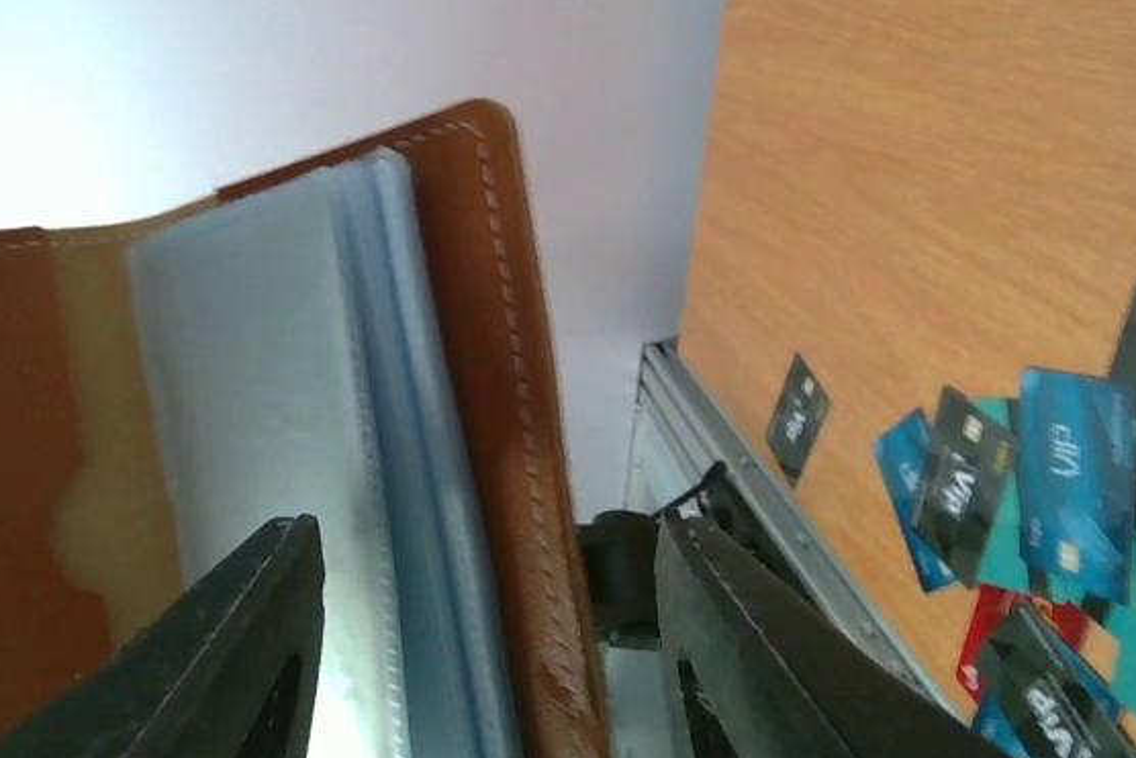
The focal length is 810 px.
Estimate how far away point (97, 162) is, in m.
0.718
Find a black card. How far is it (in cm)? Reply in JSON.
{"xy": [969, 450], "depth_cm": 38.7}
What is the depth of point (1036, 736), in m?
0.346
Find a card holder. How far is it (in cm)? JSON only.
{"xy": [74, 379], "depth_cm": 14.0}
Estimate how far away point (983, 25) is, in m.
0.379
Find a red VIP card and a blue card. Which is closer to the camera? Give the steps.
Red VIP card: at (996, 601), depth: about 36.9 cm
Blue card: at (902, 450), depth: about 43.9 cm
Compare the depths: 36.9 < 43.9
Closer: red VIP card
